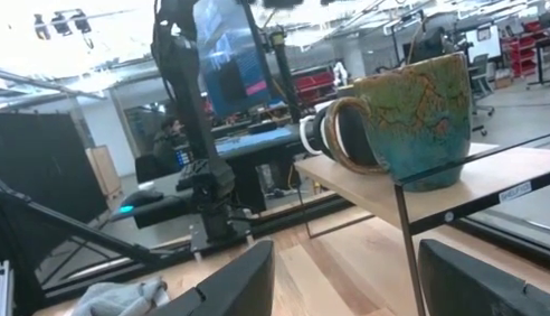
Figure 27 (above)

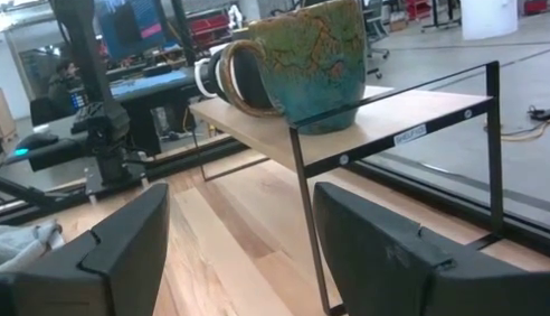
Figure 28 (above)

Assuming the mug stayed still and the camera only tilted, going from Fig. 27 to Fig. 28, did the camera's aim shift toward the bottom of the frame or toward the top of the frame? toward the bottom of the frame
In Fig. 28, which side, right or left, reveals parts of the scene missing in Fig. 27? right
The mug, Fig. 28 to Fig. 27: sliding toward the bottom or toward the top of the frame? toward the bottom
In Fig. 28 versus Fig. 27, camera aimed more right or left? right
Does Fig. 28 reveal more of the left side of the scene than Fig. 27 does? no
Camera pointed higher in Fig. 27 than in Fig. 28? yes
